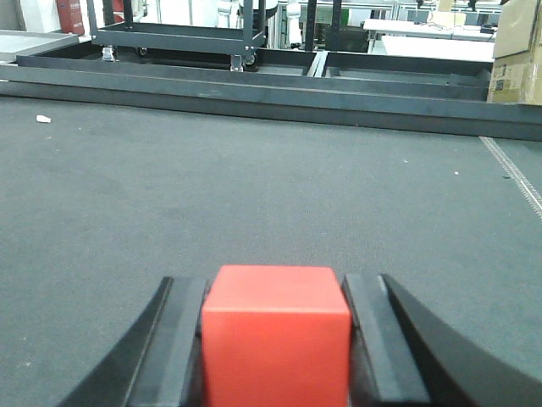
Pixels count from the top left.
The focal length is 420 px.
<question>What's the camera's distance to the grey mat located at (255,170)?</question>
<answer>about 30.6 in</answer>
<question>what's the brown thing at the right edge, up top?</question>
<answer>cardboard boxes</answer>
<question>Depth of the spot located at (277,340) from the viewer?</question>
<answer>about 3.6 in</answer>
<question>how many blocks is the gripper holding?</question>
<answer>just one</answer>
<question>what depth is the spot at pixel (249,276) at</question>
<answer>about 4.3 in</answer>
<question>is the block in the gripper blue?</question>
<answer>no, it's red</answer>
